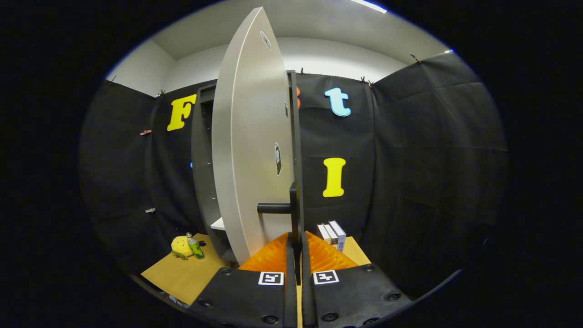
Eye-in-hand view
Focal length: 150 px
* **the shoe cabinet at 202,173 / the white shelf at 218,223 distance (cm):** 23
* **closest between the shoe cabinet at 202,173 and pixel 365,77:** shoe cabinet at 202,173
* **the white shelf at 218,223 camera depth (cm):** 49
* **pixel 376,102 depth (from camera) (cm):** 92
* **pixel 318,135 depth value (cm):** 92
* **pixel 173,152 depth value (cm):** 76
